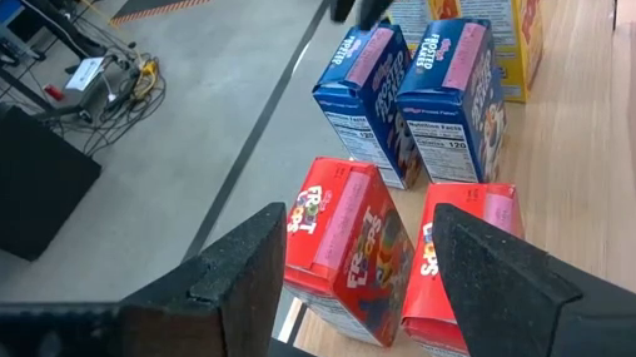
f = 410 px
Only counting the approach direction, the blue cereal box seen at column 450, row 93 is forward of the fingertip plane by 13.0cm.
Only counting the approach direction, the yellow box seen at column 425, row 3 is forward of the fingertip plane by 23.7cm.
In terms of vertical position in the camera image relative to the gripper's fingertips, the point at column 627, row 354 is further down.
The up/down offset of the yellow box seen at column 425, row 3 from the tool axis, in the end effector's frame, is 5.5cm up.
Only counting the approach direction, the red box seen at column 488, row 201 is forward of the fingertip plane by 6.4cm.
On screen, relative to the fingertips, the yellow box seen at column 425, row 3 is higher.
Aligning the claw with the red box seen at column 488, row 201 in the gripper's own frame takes 6.3cm right and 2.7cm down.
